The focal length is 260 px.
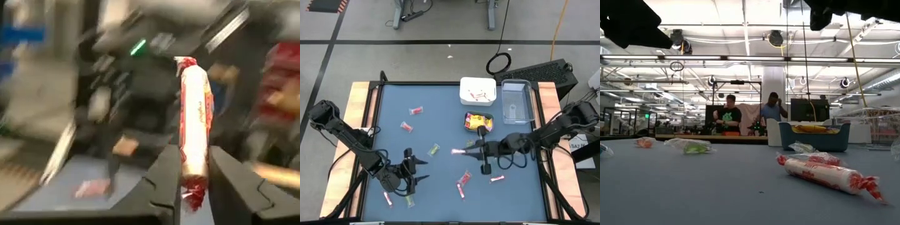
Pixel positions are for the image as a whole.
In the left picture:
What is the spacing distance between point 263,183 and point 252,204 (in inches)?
0.48

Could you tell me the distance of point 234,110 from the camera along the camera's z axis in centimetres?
56.2

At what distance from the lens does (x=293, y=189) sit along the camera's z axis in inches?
23.62

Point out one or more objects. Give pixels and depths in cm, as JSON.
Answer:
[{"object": "slim pink-white wrapped stick", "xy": [194, 130], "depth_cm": 10.9}]

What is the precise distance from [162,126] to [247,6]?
1.040 feet

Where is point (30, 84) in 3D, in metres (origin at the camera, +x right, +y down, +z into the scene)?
(-1.875, -0.447, 4.292)

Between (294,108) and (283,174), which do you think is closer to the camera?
(283,174)

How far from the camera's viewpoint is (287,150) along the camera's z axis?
2.07 meters

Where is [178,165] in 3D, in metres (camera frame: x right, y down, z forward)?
(0.010, 0.017, 0.086)

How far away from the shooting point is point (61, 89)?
438.8cm

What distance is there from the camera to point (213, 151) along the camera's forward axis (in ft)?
0.32

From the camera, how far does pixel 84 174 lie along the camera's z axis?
575 millimetres

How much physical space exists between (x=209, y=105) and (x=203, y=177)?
0.125ft

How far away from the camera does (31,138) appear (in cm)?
68.5

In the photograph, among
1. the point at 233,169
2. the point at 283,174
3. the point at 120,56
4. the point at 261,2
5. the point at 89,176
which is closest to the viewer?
the point at 233,169

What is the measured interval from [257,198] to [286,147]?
2.37 m

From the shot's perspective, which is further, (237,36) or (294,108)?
(294,108)

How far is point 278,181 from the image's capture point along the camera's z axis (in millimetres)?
644
